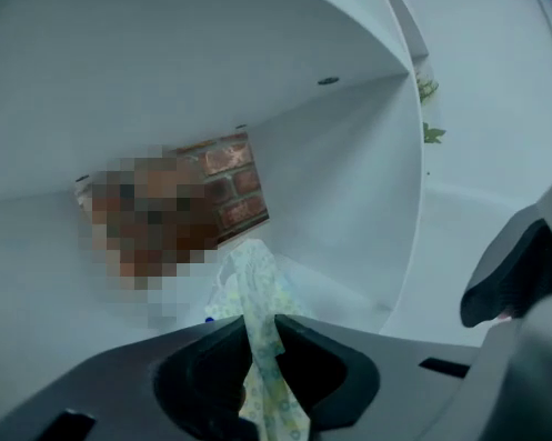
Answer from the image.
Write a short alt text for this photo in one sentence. A robot gripper holds a pale patterned cloth in front of a white shelf with a partly pixelated picture in it.
Need depth of the spot at pixel <293, 129> from the camera. 7.1 in
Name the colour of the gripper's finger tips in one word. Black
What's the depth of the spot at pixel <202, 242> in this frame? 13.3 in
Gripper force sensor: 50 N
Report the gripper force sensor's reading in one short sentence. The gripper force sensor reads 50 N.
What's the distance from my viewpoint to the spot at pixel <315, 144>? 6.7 in
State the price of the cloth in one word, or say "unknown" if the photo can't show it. Unknown
What's the depth to the white shelf at pixel <377, 176>? 5.2 in
